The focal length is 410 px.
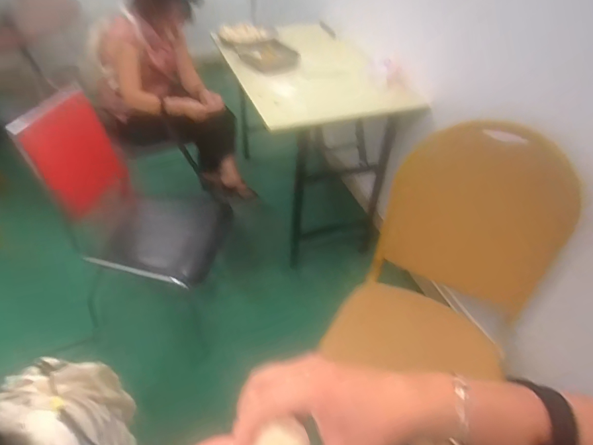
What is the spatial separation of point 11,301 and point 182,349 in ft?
2.240

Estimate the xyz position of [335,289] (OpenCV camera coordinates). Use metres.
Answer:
(0.156, 0.269, 1.661)

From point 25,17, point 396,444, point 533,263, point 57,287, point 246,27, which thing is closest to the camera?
point 396,444

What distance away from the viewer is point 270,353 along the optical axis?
65.82 inches

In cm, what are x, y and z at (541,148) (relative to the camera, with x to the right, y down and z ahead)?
(56.0, -17.0, 97.9)

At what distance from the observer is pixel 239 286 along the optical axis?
5.596ft

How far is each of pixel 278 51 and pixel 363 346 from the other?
3.904 ft

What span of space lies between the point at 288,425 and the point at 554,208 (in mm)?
975

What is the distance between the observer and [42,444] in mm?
605

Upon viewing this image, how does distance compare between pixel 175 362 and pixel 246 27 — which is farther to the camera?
pixel 246 27

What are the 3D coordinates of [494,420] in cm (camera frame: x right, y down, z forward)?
(14.6, 14.7, 31.4)

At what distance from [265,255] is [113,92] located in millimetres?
896

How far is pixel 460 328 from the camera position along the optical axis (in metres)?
1.267

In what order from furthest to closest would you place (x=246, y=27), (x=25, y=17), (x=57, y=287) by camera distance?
(x=25, y=17)
(x=246, y=27)
(x=57, y=287)

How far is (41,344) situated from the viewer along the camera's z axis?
4.873 feet

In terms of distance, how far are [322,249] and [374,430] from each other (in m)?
1.385

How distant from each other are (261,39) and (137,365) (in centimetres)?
145.5

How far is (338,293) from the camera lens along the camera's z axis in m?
1.658

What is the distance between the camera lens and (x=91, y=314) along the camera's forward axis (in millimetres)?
1535

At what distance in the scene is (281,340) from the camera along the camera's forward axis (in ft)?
5.508

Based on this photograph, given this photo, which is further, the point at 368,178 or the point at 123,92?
the point at 368,178

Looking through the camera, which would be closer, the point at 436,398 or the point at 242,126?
the point at 436,398

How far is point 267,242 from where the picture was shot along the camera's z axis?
5.631ft
